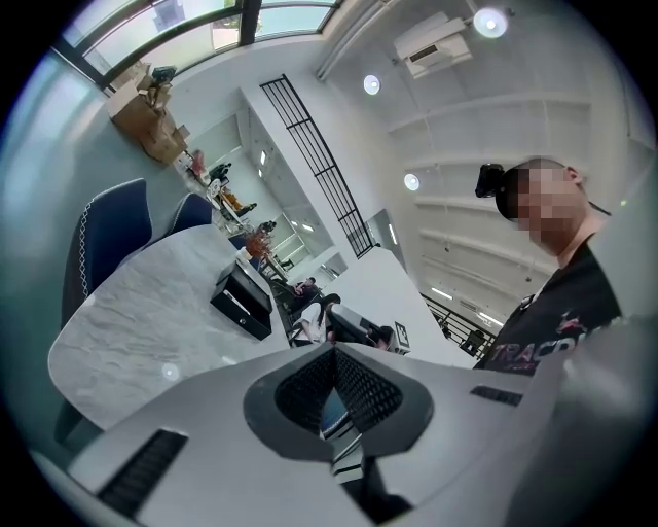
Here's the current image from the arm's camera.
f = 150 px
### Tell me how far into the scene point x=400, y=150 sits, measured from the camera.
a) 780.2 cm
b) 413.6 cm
b) 413.6 cm

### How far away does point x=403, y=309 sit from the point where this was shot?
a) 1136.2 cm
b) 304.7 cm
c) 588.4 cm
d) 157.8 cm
b) 304.7 cm

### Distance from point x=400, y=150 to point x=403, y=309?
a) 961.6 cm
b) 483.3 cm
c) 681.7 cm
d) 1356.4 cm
b) 483.3 cm

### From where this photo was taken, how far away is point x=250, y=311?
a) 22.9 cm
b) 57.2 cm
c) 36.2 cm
b) 57.2 cm

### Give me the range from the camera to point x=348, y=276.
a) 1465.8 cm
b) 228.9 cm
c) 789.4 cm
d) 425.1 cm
d) 425.1 cm

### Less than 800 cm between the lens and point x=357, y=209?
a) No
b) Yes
b) Yes

